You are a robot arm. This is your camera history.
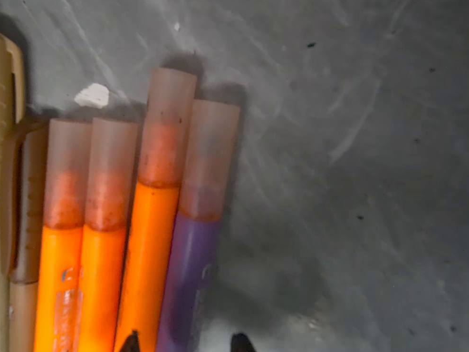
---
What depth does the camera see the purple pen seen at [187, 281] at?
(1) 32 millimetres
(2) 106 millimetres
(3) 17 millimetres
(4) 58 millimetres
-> (2) 106 millimetres
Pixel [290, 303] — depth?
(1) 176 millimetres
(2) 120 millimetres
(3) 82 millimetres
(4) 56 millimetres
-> (2) 120 millimetres
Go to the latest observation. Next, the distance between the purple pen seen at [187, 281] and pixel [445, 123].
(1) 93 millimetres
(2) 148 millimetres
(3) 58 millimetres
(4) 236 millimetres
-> (1) 93 millimetres
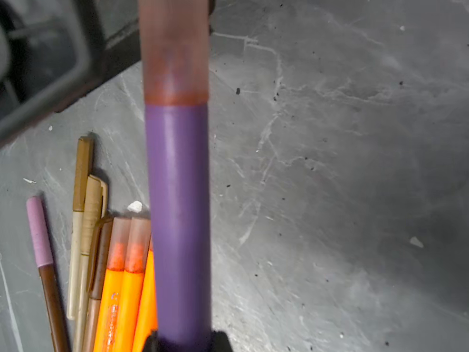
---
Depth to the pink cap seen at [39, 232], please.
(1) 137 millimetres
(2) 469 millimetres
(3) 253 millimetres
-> (3) 253 millimetres
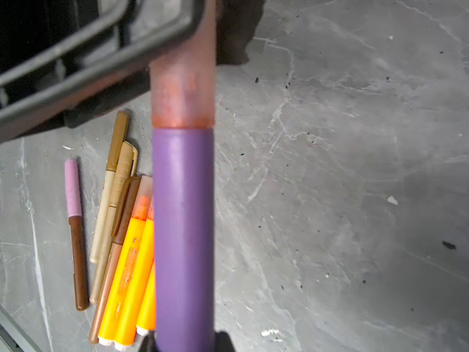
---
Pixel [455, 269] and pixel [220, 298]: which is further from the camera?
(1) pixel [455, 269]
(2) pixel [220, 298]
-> (2) pixel [220, 298]
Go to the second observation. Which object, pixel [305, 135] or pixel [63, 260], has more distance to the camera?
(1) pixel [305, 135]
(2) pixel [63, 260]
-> (2) pixel [63, 260]
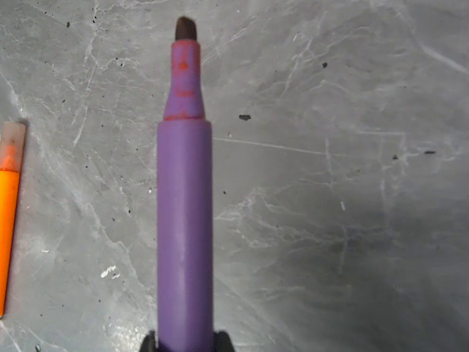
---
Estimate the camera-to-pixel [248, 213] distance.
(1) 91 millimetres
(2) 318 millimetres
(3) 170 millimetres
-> (3) 170 millimetres
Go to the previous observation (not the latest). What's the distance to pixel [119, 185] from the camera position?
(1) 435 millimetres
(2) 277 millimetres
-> (2) 277 millimetres
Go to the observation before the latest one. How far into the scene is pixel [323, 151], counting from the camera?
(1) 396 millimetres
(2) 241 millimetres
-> (2) 241 millimetres
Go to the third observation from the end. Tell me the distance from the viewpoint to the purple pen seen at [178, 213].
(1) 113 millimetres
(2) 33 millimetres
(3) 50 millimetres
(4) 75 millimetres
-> (4) 75 millimetres
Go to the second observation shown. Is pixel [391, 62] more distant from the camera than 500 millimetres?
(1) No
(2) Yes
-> (1) No
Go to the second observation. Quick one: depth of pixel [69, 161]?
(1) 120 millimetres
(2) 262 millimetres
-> (2) 262 millimetres
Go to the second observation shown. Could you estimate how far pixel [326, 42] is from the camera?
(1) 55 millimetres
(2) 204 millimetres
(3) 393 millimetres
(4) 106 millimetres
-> (2) 204 millimetres
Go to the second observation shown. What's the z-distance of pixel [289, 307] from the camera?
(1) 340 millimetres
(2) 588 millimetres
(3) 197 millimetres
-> (3) 197 millimetres
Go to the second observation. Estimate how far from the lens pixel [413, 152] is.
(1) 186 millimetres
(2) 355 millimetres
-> (1) 186 millimetres
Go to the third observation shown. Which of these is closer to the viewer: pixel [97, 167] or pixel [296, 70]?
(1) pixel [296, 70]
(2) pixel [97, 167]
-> (1) pixel [296, 70]
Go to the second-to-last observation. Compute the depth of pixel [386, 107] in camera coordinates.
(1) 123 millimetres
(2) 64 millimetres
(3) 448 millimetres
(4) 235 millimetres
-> (4) 235 millimetres
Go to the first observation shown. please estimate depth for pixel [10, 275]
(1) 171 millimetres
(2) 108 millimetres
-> (2) 108 millimetres
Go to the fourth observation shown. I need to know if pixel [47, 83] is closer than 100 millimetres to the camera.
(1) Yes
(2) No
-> (2) No
